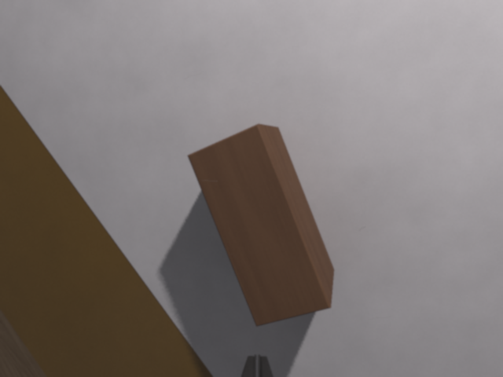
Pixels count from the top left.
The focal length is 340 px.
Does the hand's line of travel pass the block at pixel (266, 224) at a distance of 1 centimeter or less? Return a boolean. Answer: False
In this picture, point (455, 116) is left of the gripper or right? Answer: Right.
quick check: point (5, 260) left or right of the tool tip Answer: Left.
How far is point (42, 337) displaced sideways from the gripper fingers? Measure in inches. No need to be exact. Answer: Left by 9 inches.
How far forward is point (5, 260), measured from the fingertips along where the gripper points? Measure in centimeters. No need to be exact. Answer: 20 centimeters.
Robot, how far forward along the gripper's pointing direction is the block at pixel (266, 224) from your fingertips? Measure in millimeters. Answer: 80 millimeters.
